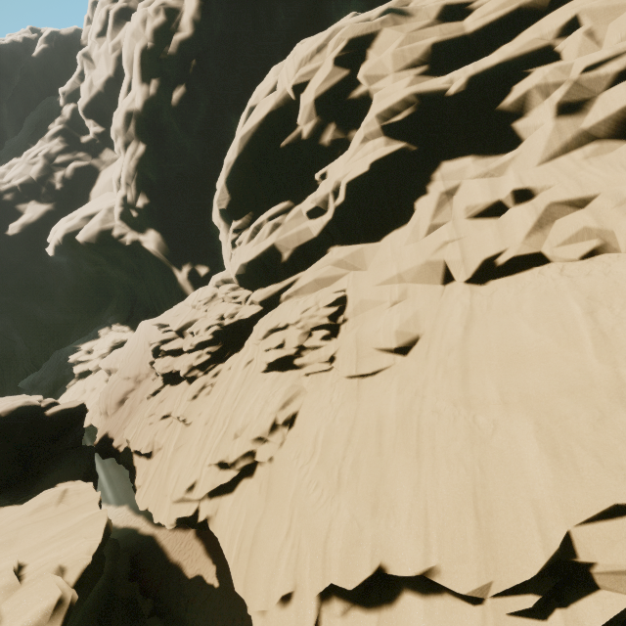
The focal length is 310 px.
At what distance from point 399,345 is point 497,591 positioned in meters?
6.32

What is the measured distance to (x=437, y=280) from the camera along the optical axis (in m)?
11.3

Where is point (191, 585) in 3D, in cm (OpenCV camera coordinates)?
(-780, 1745, 2005)

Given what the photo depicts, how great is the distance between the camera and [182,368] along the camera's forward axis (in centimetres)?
1672

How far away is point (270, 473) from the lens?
10.1 m

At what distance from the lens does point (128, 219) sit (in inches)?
1396

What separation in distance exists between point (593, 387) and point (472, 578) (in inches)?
157

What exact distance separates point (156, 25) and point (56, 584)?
40.5 m

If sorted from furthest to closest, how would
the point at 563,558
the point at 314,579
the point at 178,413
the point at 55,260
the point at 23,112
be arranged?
the point at 23,112
the point at 55,260
the point at 178,413
the point at 314,579
the point at 563,558

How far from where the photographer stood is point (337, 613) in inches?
252

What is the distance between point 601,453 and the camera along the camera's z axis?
4945mm

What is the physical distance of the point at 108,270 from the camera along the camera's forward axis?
127 ft

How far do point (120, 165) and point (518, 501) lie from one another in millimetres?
42992

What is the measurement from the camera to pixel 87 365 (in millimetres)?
32875

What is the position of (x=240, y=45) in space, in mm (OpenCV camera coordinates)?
(-6337, -23264, 27219)

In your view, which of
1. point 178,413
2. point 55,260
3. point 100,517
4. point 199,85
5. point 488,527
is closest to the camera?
point 488,527

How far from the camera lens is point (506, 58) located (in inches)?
398

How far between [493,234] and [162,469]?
16.0 metres

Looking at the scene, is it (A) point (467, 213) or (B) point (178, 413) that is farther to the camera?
(B) point (178, 413)

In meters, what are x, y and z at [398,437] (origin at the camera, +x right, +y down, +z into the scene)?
(2.16, 3.15, 7.91)

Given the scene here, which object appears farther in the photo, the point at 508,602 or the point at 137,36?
the point at 137,36

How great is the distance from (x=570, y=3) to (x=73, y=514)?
23.0 m

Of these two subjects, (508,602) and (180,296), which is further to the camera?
(180,296)
